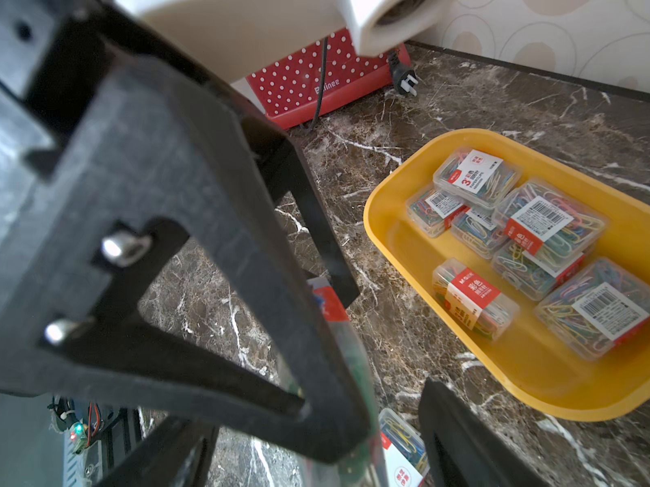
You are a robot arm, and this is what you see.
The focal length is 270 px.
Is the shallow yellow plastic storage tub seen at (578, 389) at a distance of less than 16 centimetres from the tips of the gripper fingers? no
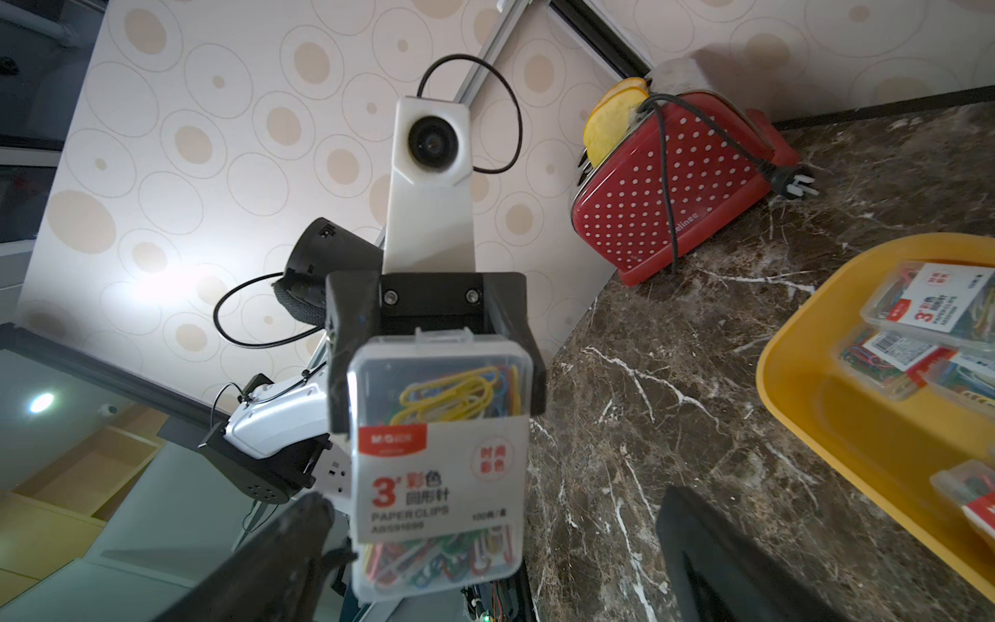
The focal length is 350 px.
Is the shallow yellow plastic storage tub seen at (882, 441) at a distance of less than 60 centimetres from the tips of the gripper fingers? yes
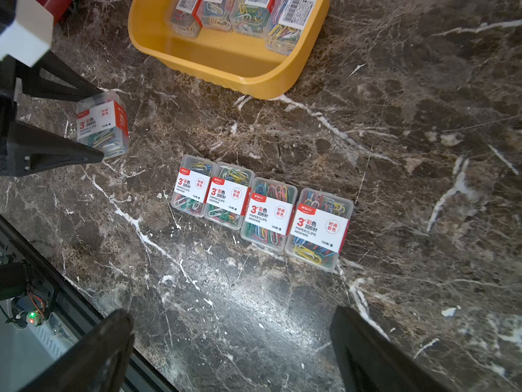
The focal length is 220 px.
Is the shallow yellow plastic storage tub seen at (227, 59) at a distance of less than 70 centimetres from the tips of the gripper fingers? yes
